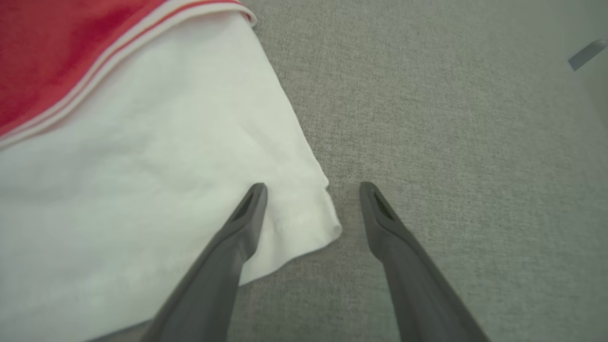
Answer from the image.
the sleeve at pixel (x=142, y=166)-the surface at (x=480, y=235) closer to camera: The sleeve at pixel (x=142, y=166)
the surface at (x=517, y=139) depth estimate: 13.8 cm
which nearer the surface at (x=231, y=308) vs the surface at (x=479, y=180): The surface at (x=231, y=308)
